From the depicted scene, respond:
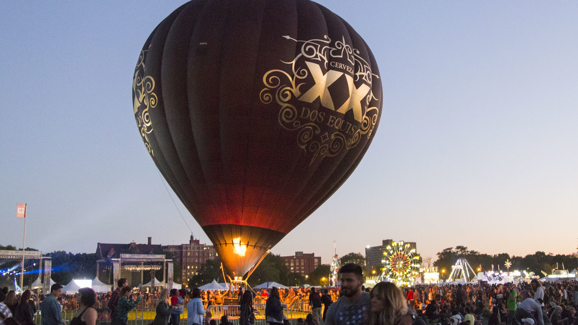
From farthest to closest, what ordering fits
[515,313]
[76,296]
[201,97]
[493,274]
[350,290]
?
[493,274]
[76,296]
[201,97]
[515,313]
[350,290]

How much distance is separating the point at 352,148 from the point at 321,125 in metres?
2.29

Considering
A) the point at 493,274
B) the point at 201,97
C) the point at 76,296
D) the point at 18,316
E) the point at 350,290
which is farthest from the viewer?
the point at 493,274

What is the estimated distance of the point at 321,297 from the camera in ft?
66.6

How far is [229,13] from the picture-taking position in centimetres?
2132

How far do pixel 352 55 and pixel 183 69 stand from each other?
6.66 meters

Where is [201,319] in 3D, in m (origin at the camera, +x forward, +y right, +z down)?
(12.85, -2.05, 3.68)

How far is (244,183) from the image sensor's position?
21.2m

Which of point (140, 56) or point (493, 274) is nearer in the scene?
point (140, 56)

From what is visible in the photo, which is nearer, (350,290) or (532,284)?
(350,290)

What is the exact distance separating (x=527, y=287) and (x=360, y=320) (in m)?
22.8

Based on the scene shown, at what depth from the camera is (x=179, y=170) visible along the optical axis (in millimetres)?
22049

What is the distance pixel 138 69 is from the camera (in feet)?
77.3

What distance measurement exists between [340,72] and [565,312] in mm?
11813

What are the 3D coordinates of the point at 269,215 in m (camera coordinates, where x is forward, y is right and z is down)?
(21.95, -0.79, 2.14)

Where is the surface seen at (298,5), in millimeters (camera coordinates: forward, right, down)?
(22149, 374, -6257)

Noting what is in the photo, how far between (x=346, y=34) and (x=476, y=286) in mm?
37300

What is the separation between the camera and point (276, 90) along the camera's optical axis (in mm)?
20418

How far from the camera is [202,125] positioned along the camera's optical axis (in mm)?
20741

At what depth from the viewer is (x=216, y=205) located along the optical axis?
2184cm

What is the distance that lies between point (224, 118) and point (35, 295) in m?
29.1

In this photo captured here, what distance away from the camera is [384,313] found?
4.32 metres

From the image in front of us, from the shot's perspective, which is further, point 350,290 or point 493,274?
point 493,274
